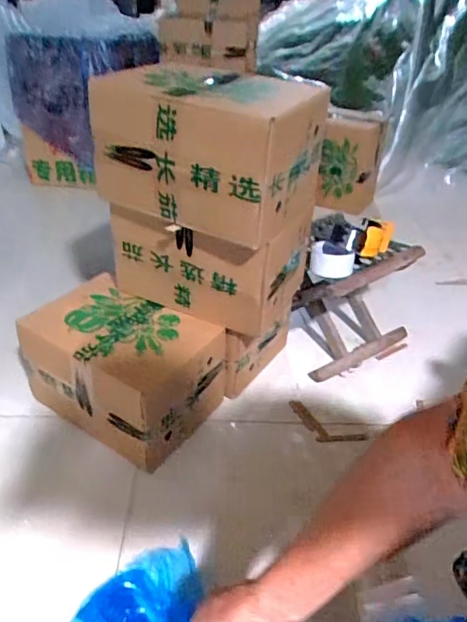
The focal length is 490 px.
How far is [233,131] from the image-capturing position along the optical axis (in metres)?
0.650

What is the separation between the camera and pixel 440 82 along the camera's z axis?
240.2 cm

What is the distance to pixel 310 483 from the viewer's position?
2.631 ft

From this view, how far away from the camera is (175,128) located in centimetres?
65.0

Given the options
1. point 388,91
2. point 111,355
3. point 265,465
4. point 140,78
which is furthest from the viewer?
point 388,91

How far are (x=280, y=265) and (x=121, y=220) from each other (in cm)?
27.2

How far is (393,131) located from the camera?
213.4 centimetres

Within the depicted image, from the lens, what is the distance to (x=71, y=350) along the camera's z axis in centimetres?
77.6

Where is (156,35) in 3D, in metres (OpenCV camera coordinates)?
(-0.238, -0.857, 1.527)

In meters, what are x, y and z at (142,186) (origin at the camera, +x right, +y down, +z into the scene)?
(-0.134, -0.182, 0.719)

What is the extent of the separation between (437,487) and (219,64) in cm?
149.0

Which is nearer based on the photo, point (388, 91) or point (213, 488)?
point (213, 488)

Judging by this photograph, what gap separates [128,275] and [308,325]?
45.6 centimetres

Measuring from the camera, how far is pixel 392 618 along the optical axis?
24.25 inches

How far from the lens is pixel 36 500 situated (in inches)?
28.91

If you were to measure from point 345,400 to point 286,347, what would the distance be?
0.550 ft

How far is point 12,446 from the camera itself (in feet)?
2.611

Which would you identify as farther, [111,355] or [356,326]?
[356,326]

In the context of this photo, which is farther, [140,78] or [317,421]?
[317,421]

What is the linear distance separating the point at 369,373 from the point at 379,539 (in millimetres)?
645

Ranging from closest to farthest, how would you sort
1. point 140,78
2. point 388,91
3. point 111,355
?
1. point 140,78
2. point 111,355
3. point 388,91

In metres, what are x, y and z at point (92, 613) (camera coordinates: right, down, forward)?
(-0.175, 0.375, 0.610)

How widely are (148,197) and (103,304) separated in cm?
24.0
